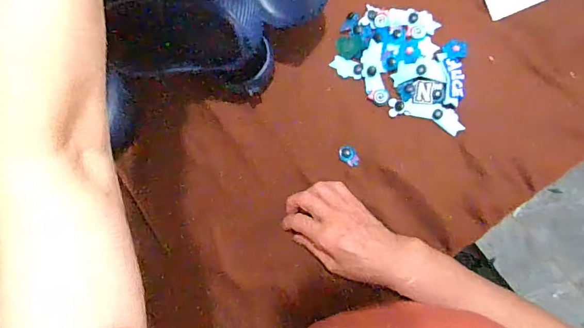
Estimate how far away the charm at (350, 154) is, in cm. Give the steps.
Edges: (348, 145), (348, 166)
Actual size: about 2.3 cm
Size in pixels = 166 - 145 = 21 px
Focal length: about 400 px
Depth = focal length * actual size / size in pixels = 400 * 2.3 / 21 = 43.8 cm
